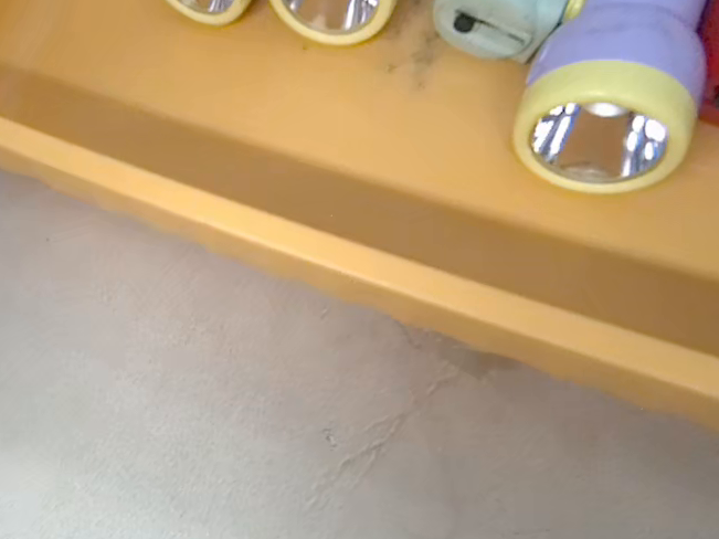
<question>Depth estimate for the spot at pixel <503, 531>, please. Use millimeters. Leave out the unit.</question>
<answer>240</answer>
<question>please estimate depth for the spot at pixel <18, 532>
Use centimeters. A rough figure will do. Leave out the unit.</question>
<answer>23</answer>
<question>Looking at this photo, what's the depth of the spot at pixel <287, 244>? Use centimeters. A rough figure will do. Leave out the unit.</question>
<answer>19</answer>
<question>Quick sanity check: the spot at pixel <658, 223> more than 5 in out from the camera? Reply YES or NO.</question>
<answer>YES</answer>
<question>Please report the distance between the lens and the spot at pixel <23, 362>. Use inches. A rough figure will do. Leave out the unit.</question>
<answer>10</answer>
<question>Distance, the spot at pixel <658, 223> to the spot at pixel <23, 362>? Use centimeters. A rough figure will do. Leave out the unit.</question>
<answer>22</answer>
